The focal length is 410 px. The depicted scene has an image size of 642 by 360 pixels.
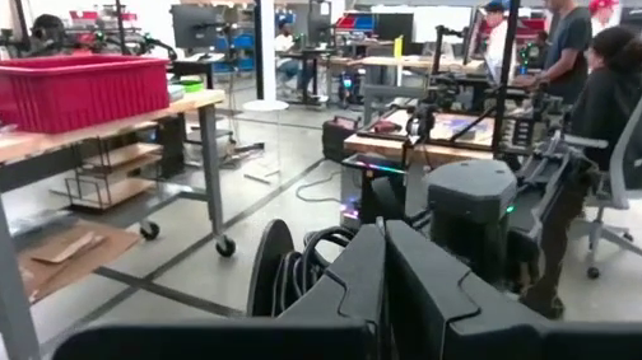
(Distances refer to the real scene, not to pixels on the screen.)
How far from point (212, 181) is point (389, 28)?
3.905 meters

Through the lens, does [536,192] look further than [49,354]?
No

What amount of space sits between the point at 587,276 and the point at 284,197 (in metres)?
2.178

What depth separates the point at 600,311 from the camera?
205.7cm

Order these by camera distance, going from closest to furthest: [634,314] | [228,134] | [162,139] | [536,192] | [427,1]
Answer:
[536,192] → [634,314] → [162,139] → [228,134] → [427,1]

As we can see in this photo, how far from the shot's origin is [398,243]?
0.089 meters

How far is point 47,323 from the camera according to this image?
6.455 ft

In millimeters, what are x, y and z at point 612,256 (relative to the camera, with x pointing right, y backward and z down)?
(1869, -2528, 492)

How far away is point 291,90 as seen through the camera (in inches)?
243.86

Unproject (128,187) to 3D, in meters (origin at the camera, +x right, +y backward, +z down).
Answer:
(-1.058, -2.334, 0.041)

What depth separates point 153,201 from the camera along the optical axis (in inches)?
90.27

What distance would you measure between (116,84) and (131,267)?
1263 mm

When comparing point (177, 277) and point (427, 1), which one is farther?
point (427, 1)

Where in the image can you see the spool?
(270, 270)

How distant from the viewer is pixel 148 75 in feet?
5.391

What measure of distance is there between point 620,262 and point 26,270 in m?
3.082

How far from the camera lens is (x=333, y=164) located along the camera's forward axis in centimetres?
409.2

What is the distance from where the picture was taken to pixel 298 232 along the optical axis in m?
2.849
